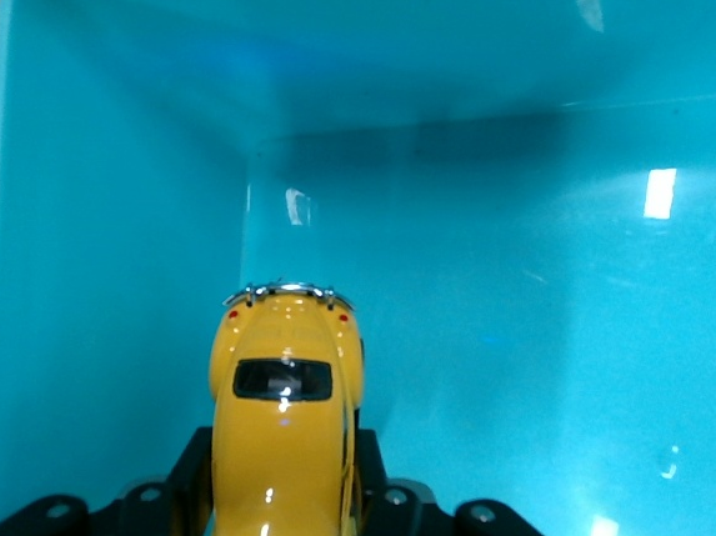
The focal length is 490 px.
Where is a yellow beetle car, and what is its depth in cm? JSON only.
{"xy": [286, 356], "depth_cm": 13.5}
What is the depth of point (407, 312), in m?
0.176
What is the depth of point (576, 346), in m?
0.157
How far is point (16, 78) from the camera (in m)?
0.110
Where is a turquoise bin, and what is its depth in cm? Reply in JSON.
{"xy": [534, 337], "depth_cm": 16.1}
